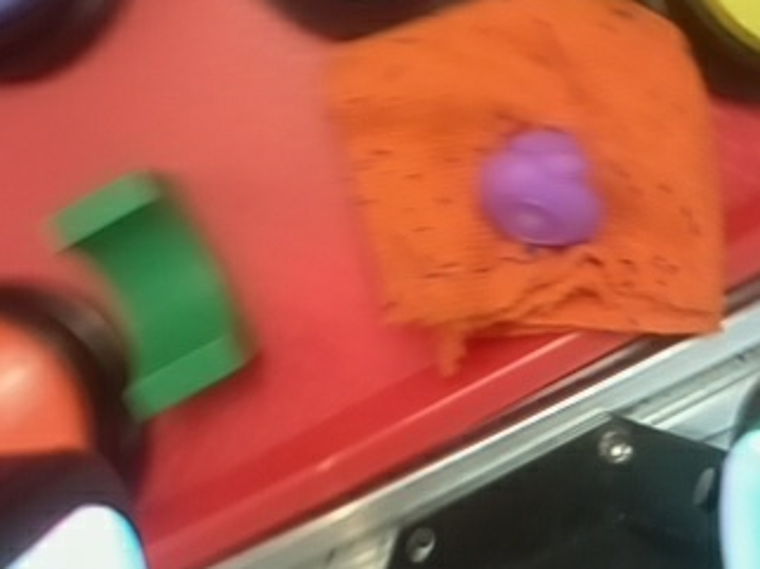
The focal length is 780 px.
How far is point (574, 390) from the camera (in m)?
0.224
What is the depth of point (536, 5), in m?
0.213
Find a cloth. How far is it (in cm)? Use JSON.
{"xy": [423, 114], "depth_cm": 21.4}
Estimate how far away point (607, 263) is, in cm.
21.3
